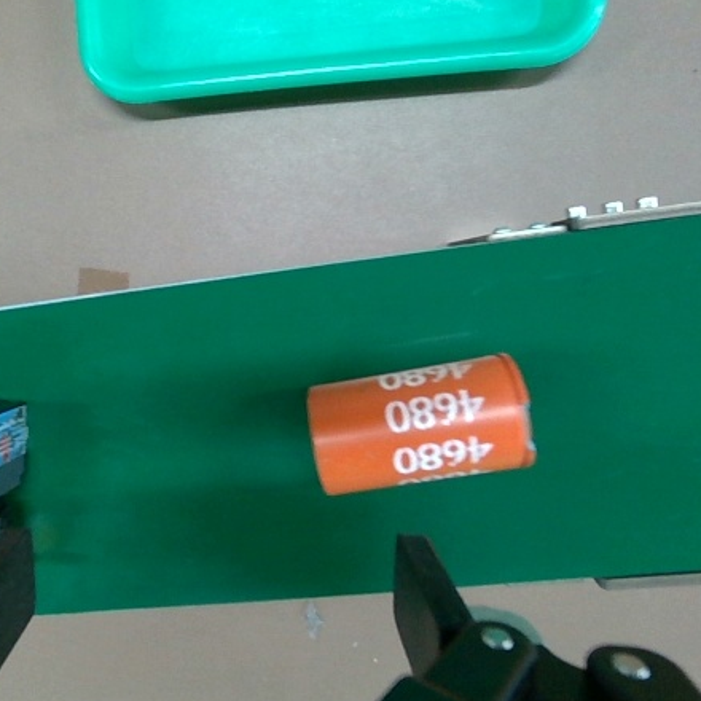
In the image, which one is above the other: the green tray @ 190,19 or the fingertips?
The green tray @ 190,19 appears above the fingertips in the image.
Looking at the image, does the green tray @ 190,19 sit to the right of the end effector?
no
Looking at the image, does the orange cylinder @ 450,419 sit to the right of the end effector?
yes
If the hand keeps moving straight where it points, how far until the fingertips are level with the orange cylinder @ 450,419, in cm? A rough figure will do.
6 cm from the fingertips.
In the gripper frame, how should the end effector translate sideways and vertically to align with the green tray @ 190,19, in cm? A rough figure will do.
It's 2 cm to the left and 20 cm up.
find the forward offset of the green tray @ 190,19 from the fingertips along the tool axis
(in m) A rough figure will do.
The green tray @ 190,19 is 0.19 m ahead.
